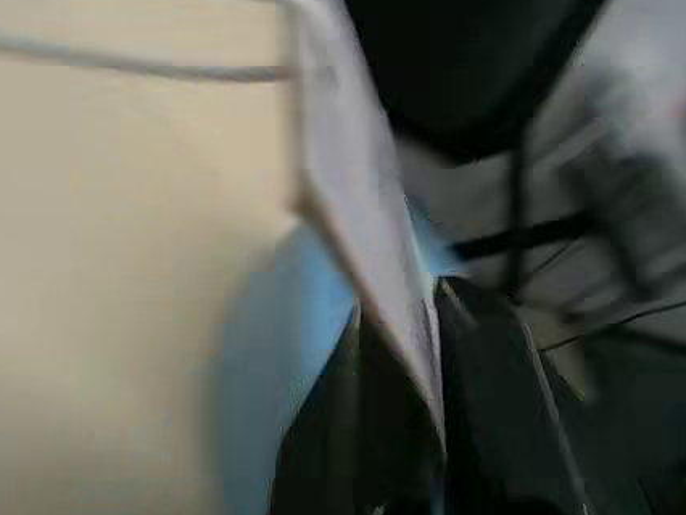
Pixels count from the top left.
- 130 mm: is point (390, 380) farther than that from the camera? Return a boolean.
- false
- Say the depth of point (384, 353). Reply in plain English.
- The estimated depth of point (384, 353) from the camera is 69 mm.
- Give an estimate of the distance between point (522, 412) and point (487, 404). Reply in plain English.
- Going straight from point (522, 412) to point (487, 404) covers 3 mm.
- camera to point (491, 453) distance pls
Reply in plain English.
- In this image, the depth of point (491, 453) is roughly 59 mm.
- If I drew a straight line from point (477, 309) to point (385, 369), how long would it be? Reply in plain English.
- Taking depth into account, point (477, 309) and point (385, 369) are 15 mm apart.
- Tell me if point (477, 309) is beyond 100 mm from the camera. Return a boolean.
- false
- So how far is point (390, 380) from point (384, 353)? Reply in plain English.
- The estimated distance from point (384, 353) to point (390, 380) is 4 mm.
